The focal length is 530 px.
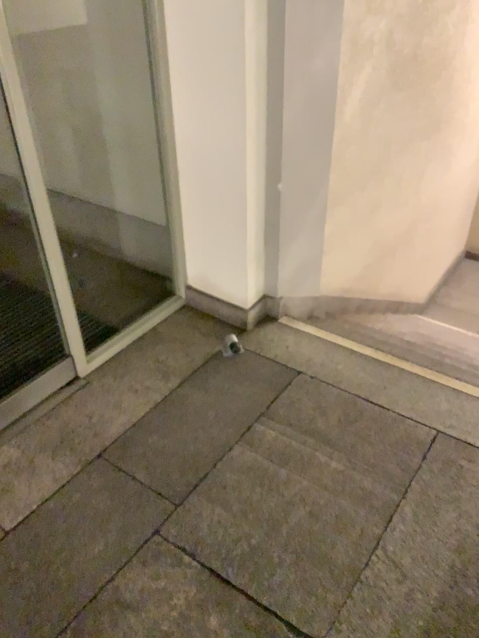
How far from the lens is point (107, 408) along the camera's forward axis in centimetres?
202

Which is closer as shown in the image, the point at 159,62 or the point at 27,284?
the point at 159,62

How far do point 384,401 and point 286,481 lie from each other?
54 cm

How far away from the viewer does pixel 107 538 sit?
61.8 inches

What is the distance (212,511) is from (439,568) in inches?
26.1

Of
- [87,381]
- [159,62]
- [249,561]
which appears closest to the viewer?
[249,561]

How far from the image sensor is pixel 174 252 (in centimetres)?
243

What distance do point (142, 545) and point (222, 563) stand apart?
0.78ft

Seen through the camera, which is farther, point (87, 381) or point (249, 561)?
point (87, 381)

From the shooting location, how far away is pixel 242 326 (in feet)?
7.97

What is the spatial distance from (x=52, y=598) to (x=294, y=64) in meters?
1.89

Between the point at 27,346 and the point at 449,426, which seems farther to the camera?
the point at 27,346

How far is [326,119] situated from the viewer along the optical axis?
2.33 meters

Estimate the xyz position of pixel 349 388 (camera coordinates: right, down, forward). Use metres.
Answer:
(0.43, 0.30, 2.09)

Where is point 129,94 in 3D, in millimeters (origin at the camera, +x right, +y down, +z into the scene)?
(-477, -956, 2348)

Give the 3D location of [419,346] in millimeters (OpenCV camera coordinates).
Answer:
(884, 168, 2617)

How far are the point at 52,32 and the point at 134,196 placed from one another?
0.82 metres

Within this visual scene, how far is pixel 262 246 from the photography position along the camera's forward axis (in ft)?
7.49

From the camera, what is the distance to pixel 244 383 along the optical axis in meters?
2.13

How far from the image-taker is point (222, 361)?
2.24 metres

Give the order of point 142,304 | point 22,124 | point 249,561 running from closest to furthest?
1. point 249,561
2. point 22,124
3. point 142,304

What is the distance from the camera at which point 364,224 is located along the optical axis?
3328 mm

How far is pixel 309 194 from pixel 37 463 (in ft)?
5.18
